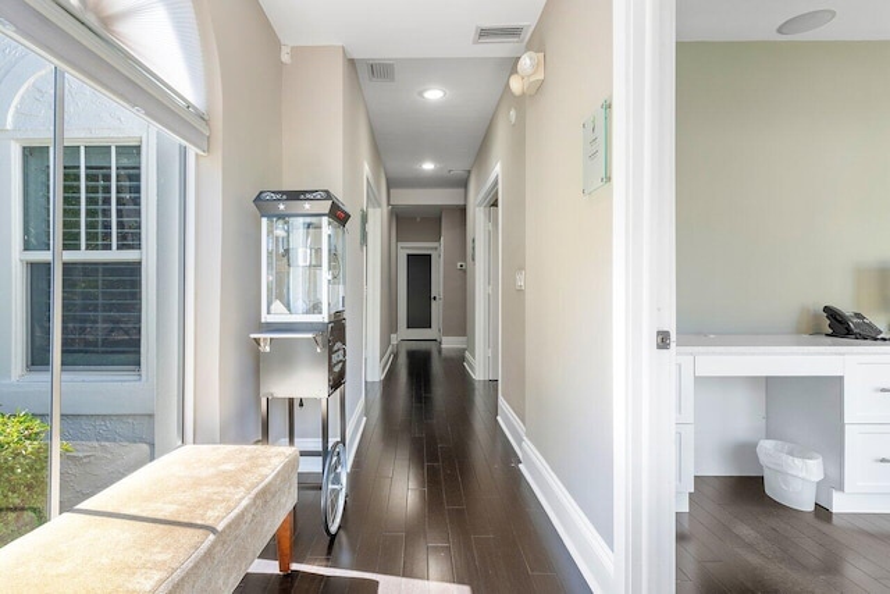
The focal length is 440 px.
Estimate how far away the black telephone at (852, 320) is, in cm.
244.1
